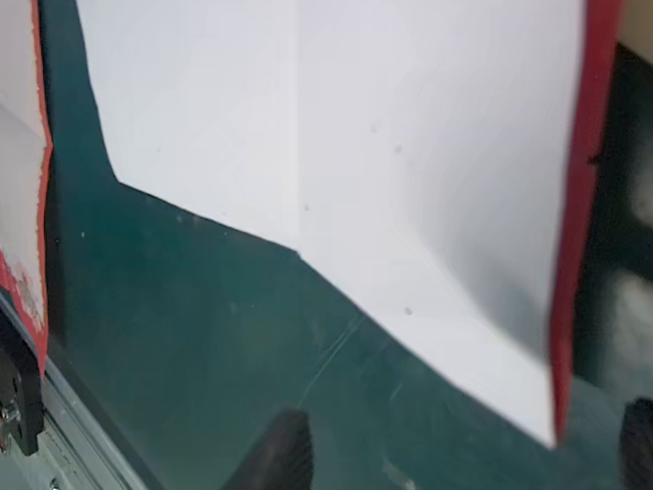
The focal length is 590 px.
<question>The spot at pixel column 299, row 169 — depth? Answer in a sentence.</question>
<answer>The scene depth at the spot at pixel column 299, row 169 is 16.1 centimeters.</answer>
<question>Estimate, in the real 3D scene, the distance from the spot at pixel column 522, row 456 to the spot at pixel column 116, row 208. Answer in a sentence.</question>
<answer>The spot at pixel column 116, row 208 lies at a distance from the spot at pixel column 522, row 456 of about 18.9 centimeters.</answer>
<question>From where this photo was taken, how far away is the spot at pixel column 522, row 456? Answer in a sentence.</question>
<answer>The estimated depth of the spot at pixel column 522, row 456 from the camera is 14.2 centimeters.</answer>
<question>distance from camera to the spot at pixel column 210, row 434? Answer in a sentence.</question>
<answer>The spot at pixel column 210, row 434 lies at roughly 26.3 centimeters from the camera.</answer>
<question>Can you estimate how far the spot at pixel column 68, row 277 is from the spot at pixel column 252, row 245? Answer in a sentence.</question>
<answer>distance from the spot at pixel column 252, row 245 to the spot at pixel column 68, row 277 is roughly 16.7 centimeters</answer>
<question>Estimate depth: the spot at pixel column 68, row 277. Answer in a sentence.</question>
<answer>In camera coordinates, the spot at pixel column 68, row 277 has a depth of 33.0 centimeters.</answer>
